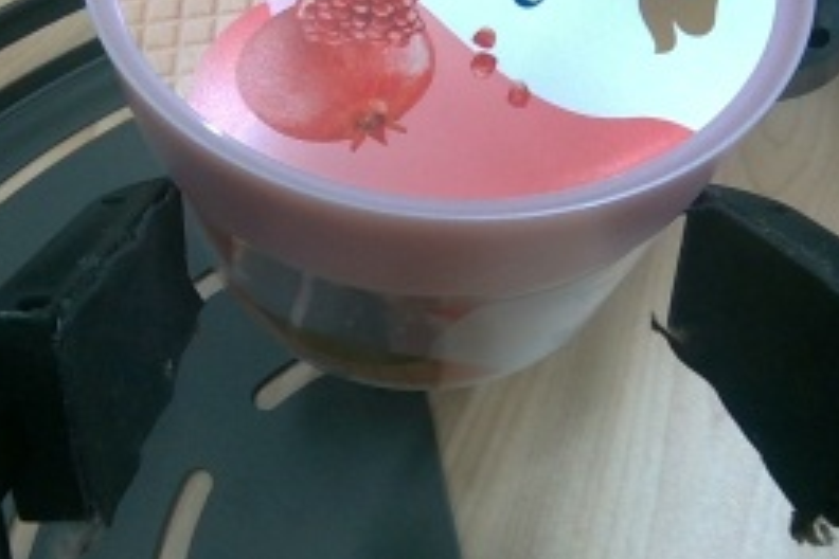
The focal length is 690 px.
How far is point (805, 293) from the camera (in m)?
0.07
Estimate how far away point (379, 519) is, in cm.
17.0
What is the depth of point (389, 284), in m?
0.07
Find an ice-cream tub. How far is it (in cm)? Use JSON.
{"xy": [456, 20], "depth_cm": 7.4}
